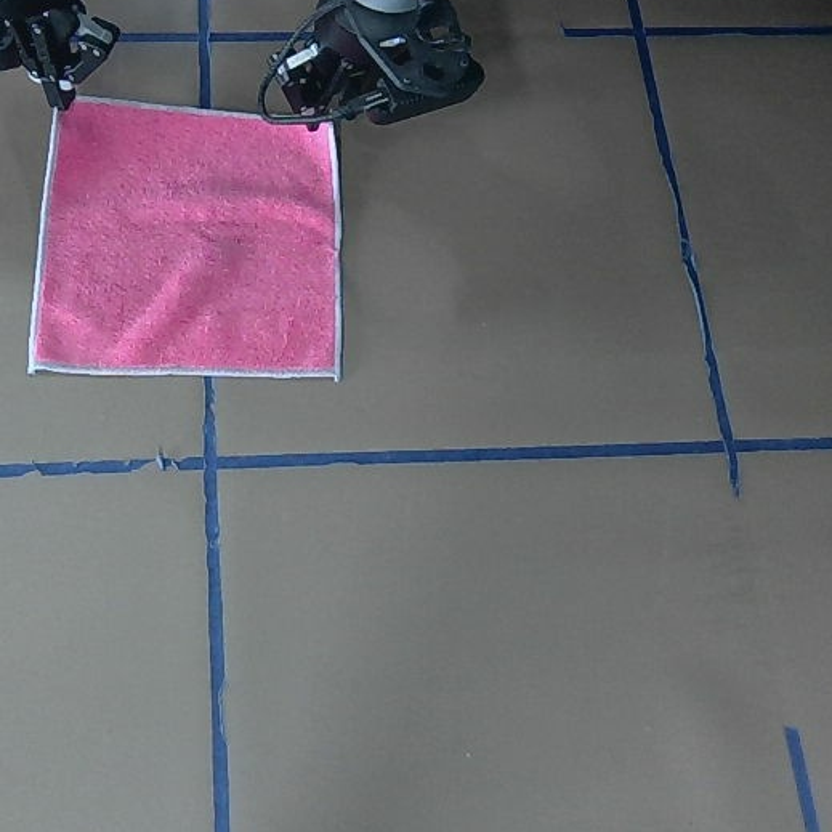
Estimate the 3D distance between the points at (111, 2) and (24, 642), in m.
0.569
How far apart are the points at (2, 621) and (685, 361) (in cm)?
56.0
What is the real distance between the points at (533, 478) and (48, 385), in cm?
37.9
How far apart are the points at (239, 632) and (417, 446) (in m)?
0.194
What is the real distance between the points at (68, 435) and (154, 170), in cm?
23.7
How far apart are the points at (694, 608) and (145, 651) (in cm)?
40.0
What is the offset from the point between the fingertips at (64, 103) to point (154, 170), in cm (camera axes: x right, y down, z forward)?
7.1, 5.2, 2.2
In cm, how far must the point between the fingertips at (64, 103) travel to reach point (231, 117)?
14.2
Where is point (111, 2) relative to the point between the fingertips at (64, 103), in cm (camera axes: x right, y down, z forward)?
2.2, -11.4, 10.4
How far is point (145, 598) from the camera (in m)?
0.793
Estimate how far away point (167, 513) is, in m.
0.817
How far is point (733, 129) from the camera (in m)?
0.984
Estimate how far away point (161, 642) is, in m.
0.782
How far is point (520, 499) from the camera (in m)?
0.836
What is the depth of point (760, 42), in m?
1.021
